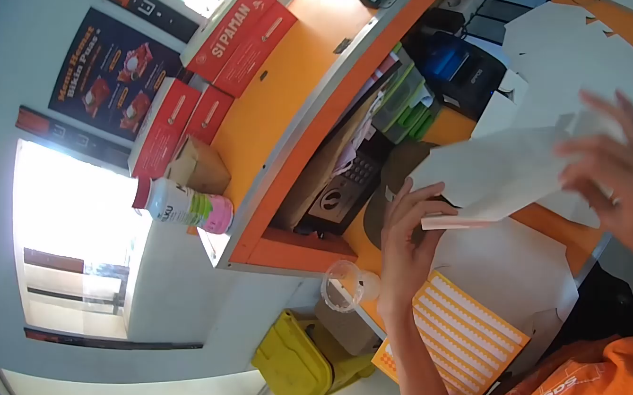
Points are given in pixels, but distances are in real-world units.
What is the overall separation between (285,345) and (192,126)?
0.977m

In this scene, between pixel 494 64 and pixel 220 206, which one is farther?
pixel 494 64

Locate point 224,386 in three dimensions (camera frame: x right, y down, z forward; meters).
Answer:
(-0.776, 1.368, 1.757)

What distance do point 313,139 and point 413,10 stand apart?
0.226 meters

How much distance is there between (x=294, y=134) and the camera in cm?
35.9

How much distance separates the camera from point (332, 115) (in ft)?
1.219

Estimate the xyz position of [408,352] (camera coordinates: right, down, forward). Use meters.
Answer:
(0.095, 0.175, 0.279)

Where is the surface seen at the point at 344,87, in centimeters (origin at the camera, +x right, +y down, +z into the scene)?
(3.1, -13.9, 34.9)

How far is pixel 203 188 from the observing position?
388mm

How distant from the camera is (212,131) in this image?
1.639ft

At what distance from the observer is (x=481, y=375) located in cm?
28.4

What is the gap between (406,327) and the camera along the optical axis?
0.282m

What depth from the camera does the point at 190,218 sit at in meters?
0.342

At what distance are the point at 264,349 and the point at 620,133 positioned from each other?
1399 mm

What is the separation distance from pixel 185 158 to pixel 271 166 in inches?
4.99

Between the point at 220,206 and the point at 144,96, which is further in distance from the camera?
the point at 144,96

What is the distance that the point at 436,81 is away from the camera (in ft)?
1.629

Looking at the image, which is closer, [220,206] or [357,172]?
[220,206]

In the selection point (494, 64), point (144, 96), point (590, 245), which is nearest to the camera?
point (590, 245)

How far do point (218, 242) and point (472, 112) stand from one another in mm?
490

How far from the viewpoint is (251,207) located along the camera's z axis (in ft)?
1.252

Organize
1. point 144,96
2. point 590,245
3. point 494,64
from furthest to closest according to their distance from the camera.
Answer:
point 144,96, point 494,64, point 590,245

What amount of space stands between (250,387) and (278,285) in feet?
4.354
